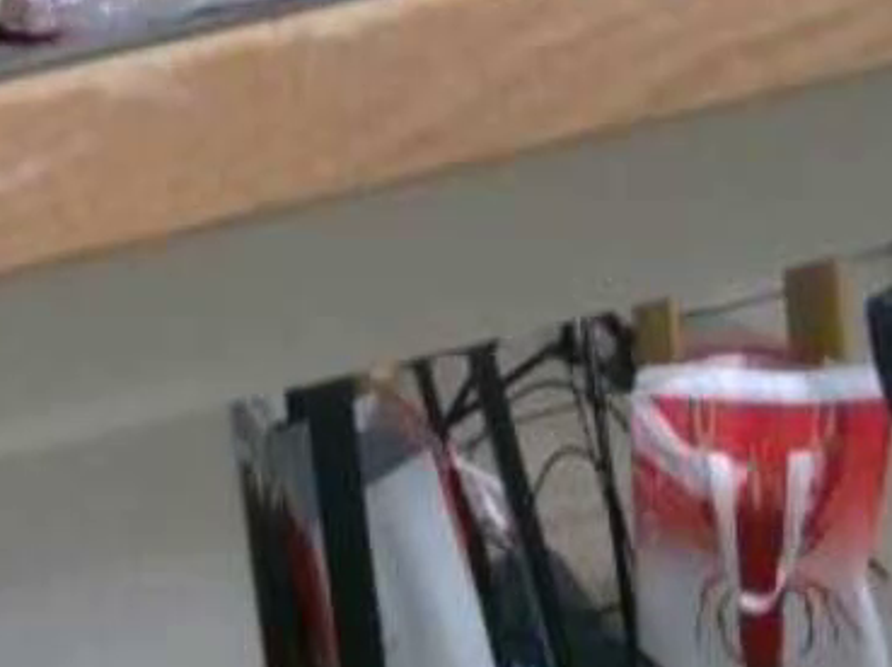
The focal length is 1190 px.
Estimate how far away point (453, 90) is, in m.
0.18
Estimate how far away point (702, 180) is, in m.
0.26
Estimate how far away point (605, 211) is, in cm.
25.4
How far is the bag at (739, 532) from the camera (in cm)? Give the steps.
True span ≈ 26.1 cm
Edges: (636, 534), (875, 530)
Span in the image = √((875 - 636)² + (534 - 530)²) = 239 px
Distance = focal length × true span / span in the image = 1190 × 26.1 / 239 = 130.0 cm
